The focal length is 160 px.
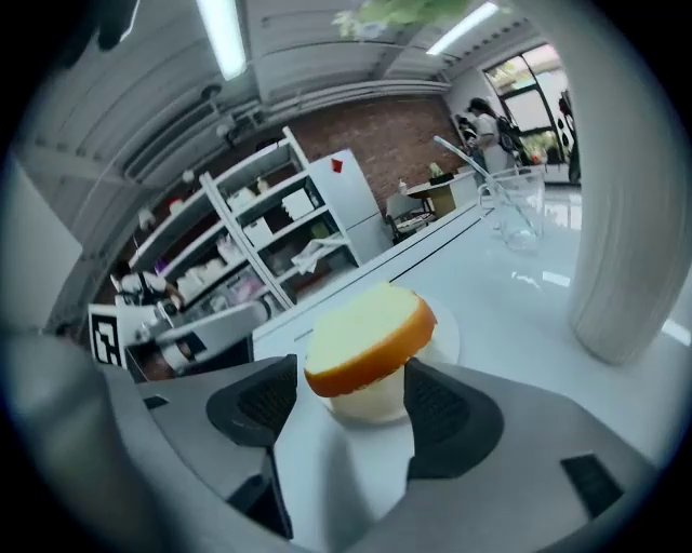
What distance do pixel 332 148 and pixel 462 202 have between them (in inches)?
77.00

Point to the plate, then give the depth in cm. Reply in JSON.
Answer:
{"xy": [446, 329], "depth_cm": 13.6}

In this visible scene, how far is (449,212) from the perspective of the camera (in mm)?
1559

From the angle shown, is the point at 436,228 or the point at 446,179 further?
the point at 446,179

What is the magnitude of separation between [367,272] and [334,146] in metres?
2.652

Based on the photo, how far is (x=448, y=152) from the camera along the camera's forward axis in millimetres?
2651

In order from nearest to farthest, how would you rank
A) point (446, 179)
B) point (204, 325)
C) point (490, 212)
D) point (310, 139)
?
point (204, 325)
point (490, 212)
point (446, 179)
point (310, 139)

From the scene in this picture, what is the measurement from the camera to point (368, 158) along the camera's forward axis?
2.277m

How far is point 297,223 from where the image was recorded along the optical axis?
165.8cm

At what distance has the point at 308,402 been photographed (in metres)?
0.150

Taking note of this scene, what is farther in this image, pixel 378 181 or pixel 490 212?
pixel 378 181

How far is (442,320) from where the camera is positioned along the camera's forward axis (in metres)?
0.146

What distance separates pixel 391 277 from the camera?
273mm

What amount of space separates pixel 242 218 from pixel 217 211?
13.39 inches

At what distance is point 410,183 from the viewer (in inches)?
103.30

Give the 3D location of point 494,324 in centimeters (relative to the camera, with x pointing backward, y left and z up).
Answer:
(-11.6, -13.2, -4.2)

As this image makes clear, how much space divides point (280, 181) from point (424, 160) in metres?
2.634

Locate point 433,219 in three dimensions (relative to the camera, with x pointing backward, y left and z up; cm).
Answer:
(-172.6, -98.0, 68.1)

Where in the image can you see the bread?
(369,341)
